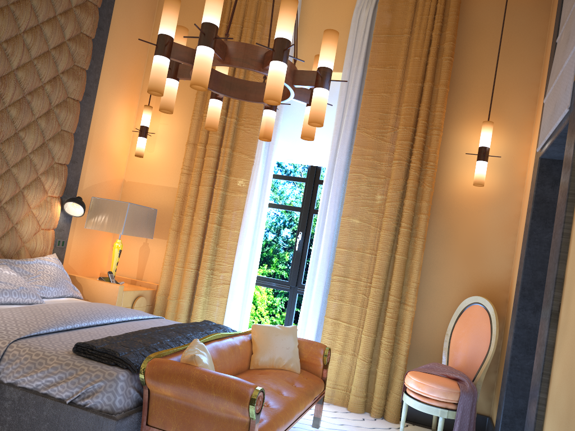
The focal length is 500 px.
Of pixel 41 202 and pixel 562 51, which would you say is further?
pixel 41 202

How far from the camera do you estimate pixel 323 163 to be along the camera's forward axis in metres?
4.92

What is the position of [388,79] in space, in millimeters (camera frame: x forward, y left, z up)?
(4434, -898, 1301)

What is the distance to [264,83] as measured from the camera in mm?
3181

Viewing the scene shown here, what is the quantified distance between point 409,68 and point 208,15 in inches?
95.6

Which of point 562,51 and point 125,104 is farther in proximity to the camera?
point 125,104

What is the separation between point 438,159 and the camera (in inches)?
172

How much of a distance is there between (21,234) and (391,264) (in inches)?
122

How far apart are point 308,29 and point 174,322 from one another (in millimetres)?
3064

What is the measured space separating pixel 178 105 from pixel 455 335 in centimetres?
352

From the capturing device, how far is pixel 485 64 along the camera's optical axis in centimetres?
435

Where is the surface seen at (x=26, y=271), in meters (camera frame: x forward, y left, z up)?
(3.92, 2.06, -0.36)

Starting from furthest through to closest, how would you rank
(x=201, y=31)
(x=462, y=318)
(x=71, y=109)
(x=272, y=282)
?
(x=272, y=282) > (x=71, y=109) > (x=462, y=318) > (x=201, y=31)

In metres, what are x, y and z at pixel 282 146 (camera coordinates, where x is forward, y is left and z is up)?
(5.07, 0.05, 0.81)

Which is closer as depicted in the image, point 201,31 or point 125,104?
point 201,31

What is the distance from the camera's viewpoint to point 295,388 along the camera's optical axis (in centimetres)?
315

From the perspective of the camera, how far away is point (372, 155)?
4404 mm

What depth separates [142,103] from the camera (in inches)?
211

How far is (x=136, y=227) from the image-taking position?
464cm

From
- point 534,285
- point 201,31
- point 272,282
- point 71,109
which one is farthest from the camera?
point 272,282

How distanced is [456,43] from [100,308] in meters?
3.71

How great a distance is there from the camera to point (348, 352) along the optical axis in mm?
4304

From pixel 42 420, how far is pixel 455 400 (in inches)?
103
